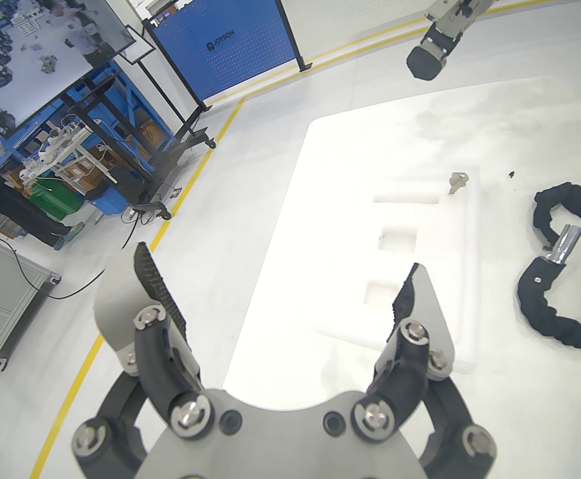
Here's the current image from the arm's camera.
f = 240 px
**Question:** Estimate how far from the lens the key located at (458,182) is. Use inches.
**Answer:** 14.5 in

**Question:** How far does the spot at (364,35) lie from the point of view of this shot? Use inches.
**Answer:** 99.5 in

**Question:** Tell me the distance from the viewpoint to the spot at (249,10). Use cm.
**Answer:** 249.1 cm

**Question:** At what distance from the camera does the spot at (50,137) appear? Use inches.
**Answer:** 78.6 in

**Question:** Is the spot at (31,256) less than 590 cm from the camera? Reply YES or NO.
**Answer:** YES

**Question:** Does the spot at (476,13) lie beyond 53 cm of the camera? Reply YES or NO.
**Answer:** NO

